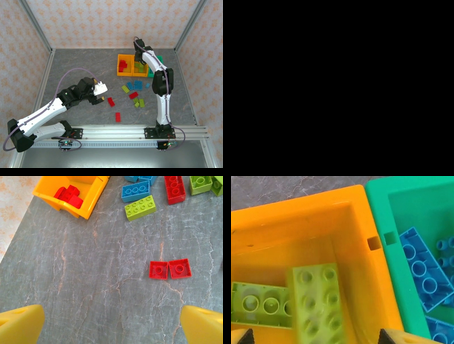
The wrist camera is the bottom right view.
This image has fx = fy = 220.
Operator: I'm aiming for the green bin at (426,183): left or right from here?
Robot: Right
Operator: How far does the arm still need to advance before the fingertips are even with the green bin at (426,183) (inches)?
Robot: 2.6in
